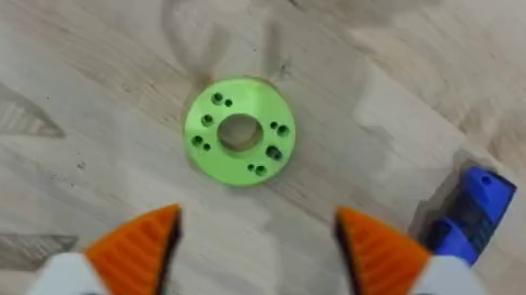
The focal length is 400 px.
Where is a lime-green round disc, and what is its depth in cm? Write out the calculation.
Location: (244, 96)
Edge pixels: (202, 93), (279, 170)
Size in the image = √((279 - 202)² + (170 - 93)²) = 109 px
True size ≈ 8.9 cm
Depth = focal length × true size / size in the image = 400 × 8.9 / 109 = 32.7 cm
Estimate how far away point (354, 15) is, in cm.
30.6
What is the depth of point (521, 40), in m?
0.318
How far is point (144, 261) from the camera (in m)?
0.140
